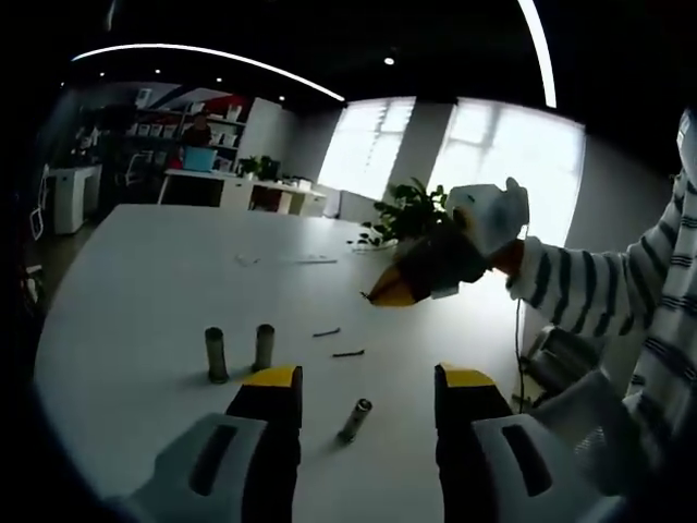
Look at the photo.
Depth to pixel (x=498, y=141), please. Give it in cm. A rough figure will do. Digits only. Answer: 206
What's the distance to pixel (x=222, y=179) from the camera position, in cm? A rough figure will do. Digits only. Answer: 226
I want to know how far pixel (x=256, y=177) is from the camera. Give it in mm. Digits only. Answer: 3001
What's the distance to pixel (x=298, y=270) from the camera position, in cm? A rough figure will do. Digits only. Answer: 54
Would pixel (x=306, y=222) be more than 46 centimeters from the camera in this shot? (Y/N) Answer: Y
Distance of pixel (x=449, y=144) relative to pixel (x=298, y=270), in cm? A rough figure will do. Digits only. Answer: 276
